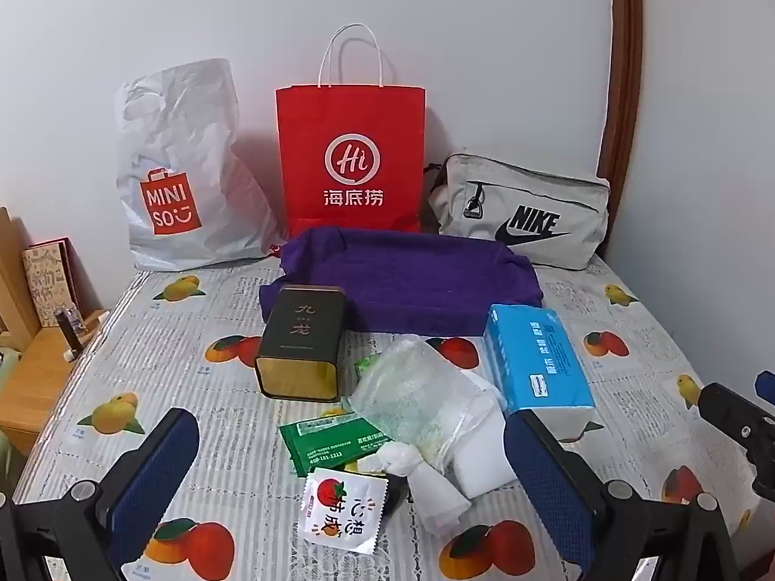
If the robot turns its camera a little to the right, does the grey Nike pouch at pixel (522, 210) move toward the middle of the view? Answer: yes
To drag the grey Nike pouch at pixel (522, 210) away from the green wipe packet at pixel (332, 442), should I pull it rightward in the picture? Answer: yes
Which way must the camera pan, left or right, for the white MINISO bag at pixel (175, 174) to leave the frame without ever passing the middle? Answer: right
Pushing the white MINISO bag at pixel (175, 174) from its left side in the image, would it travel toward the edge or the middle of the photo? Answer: the middle
